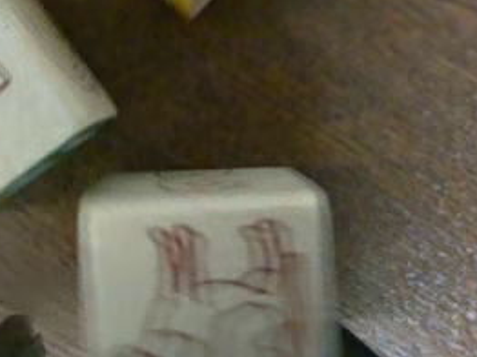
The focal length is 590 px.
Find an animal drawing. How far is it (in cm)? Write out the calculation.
Location: (212, 288)
Edges: (144, 313), (304, 303)
Size in pixels = √((304 - 144)² + (313 - 303)²) = 160 px
True size ≈ 2.0 cm
Distance = focal length · true size / size in pixels = 590 · 2.0 / 160 = 7.4 cm
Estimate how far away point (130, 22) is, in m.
0.10
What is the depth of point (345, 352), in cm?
8.0
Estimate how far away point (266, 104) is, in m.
0.10
